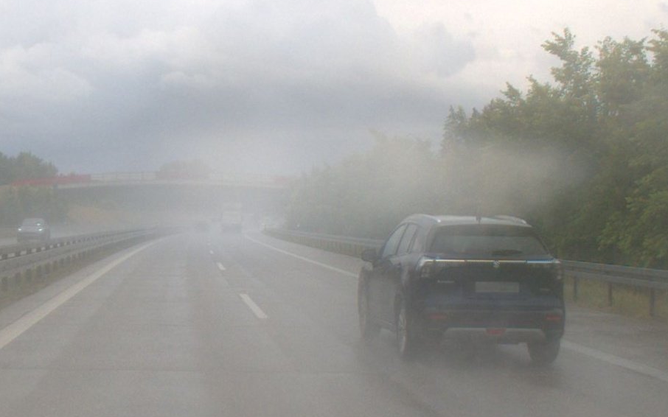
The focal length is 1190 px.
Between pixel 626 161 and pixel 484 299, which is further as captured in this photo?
pixel 626 161

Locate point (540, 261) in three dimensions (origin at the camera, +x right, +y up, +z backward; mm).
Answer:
(1913, -472, -11397)

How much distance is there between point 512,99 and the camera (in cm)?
4048

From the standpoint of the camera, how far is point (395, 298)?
1109 centimetres

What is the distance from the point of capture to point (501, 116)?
132 feet

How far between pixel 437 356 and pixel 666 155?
17206 millimetres

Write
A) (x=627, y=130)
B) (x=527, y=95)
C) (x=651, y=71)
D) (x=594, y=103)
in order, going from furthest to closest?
(x=527, y=95), (x=594, y=103), (x=627, y=130), (x=651, y=71)

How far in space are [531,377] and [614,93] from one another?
2087cm

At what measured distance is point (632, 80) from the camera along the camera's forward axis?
3111cm

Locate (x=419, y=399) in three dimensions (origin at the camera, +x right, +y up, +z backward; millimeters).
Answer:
(775, -1669, -11067)

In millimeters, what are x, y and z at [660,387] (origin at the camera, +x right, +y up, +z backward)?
(2914, -1541, -11114)

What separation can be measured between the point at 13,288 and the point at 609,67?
16061mm

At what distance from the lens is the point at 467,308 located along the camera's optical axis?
11.3 m

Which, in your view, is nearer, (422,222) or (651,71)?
(422,222)

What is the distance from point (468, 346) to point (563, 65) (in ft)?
78.5

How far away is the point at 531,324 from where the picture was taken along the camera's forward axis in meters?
11.4

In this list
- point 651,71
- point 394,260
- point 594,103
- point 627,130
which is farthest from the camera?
point 594,103

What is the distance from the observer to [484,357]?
11266 mm

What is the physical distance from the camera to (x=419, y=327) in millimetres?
11363

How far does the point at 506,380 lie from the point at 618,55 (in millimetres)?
23629

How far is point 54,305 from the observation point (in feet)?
68.0

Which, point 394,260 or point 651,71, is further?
point 651,71

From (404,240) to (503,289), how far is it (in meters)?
1.04
